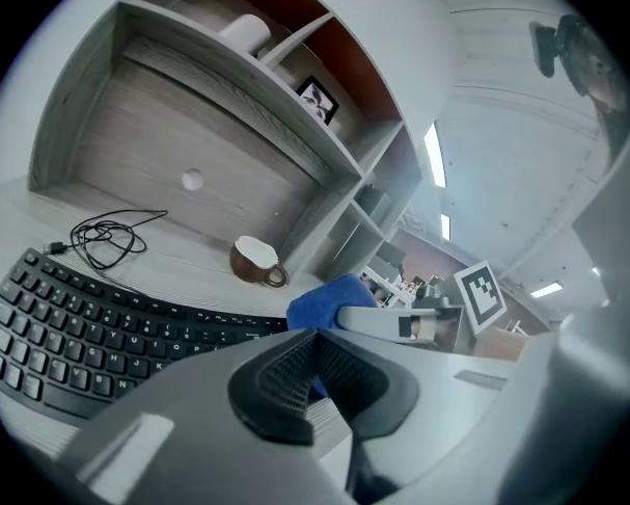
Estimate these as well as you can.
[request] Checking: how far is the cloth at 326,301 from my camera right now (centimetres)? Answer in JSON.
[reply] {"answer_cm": 17.2}
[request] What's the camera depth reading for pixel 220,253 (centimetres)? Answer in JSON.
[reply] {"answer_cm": 33.5}
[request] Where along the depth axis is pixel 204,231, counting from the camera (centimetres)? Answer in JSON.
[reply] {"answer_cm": 35.3}
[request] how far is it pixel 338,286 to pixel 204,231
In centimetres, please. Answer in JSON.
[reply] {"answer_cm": 36.4}
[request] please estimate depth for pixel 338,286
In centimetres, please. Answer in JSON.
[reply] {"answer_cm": 19.4}
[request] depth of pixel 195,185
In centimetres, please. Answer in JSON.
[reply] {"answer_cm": 29.4}
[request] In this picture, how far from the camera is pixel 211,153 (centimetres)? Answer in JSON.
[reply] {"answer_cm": 27.8}
